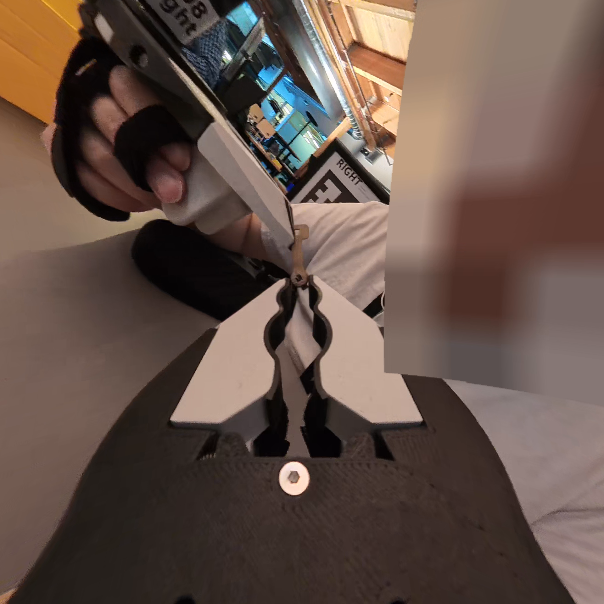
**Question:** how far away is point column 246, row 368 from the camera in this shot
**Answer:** The depth is 7.9cm.

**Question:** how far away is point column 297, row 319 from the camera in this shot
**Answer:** The depth is 40.2cm.

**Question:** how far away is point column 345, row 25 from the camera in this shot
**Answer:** The depth is 467.1cm.

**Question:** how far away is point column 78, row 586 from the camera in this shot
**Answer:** The depth is 3.8cm.

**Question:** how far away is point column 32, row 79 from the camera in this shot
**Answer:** The depth is 25.0cm.

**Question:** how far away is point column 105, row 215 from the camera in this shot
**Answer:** The depth is 17.5cm.

